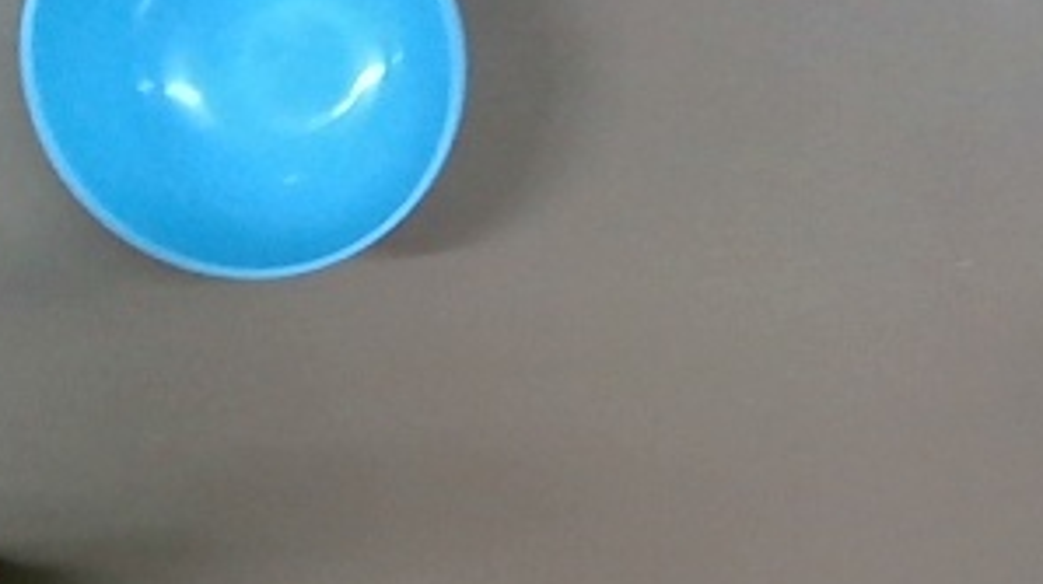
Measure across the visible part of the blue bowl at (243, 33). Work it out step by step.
True span ≈ 13.6 cm
Edge pixels: (22, 59), (463, 59)
Span in pixels = 463 - 22 = 441 px
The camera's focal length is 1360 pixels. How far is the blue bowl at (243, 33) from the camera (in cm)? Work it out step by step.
Depth = focal length * true span / span in pixels = 1360 * 13.6 / 441 = 41.9 cm
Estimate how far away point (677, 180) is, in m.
0.490
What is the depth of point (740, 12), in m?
0.479
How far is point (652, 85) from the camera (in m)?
0.483
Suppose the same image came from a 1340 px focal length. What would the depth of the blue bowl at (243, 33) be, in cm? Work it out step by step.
Depth = focal length * true span / span in pixels = 1340 * 13.6 / 441 = 41.3 cm
